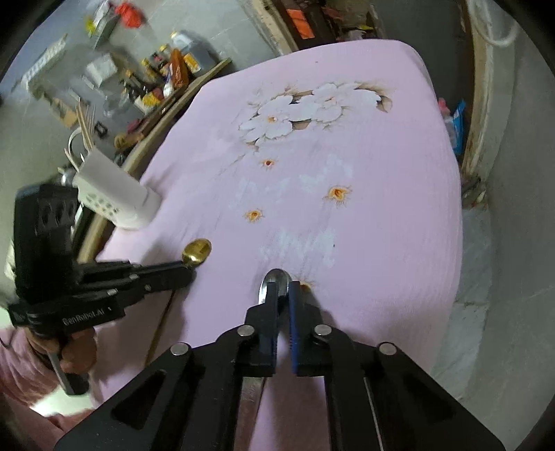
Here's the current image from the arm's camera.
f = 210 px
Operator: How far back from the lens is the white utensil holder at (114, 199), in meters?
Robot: approx. 0.213 m
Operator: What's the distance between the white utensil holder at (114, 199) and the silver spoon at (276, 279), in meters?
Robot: approx. 0.240 m
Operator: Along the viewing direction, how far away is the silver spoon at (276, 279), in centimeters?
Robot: approx. 12.4 cm
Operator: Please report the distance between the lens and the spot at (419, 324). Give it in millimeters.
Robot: approx. 84 mm
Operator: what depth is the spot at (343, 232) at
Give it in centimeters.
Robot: approx. 12.3 cm
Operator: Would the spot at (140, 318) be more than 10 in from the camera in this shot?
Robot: no
